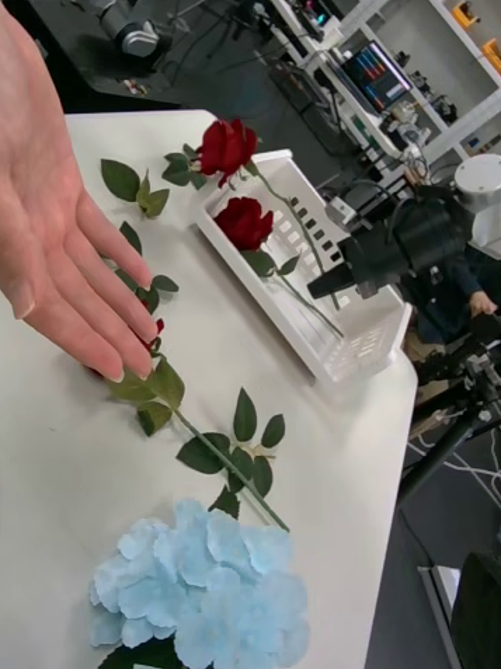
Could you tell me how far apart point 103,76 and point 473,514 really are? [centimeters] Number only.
278.1

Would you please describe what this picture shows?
A hand reaches over a white table with artificial-looking red roses, a light blue flower head and a white basket, with a black robotic gripper nearby and lab equipment in the background.

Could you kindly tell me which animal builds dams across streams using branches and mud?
The beaver

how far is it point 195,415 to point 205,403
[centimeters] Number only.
2.7

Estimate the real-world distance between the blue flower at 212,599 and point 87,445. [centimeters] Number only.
17.6

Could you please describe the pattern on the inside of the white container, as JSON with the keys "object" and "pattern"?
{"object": "white container", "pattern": "rows of small holes"}

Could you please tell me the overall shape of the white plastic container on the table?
A rectangular, open-topped basket

